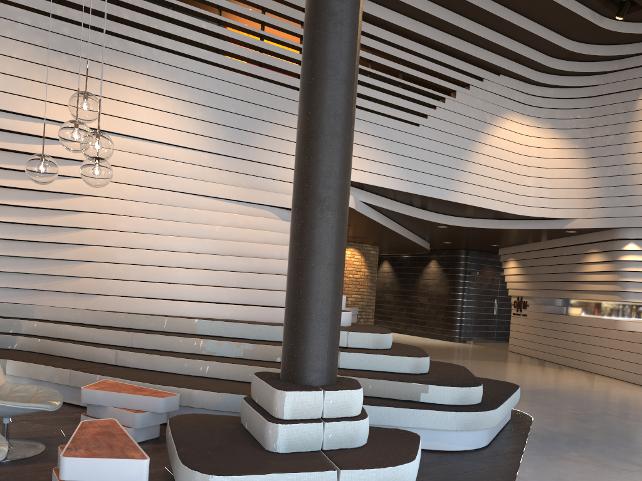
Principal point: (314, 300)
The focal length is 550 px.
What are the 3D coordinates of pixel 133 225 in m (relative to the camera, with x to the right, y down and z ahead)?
(-2.04, -0.85, 6.22)

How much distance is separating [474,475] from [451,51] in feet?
23.3

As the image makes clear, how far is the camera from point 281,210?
732cm

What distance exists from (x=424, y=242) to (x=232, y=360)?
9.40 metres

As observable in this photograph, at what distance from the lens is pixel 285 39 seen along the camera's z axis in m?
7.23

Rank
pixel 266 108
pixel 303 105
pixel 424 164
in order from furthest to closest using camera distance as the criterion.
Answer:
pixel 424 164 > pixel 266 108 > pixel 303 105

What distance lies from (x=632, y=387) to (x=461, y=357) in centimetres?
356

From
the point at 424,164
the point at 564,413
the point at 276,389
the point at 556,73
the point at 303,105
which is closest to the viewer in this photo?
the point at 276,389

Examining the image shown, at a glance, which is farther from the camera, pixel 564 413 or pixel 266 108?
pixel 266 108

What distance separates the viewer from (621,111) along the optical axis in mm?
9510

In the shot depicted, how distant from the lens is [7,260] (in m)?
6.19

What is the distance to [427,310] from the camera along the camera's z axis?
16.9 m

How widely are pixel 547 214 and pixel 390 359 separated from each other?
6.33m

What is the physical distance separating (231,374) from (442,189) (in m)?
5.27

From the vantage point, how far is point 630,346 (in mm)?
9912

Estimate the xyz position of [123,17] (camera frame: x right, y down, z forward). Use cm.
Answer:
(-210, -313, 610)

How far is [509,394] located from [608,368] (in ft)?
19.8

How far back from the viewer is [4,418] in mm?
3968

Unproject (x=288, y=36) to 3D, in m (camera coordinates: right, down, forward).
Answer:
(-0.46, -4.72, 9.86)

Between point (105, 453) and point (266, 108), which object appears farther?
point (266, 108)

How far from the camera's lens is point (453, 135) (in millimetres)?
8996

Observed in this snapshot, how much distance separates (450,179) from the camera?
9.02 m

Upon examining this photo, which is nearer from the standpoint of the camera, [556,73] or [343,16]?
[343,16]
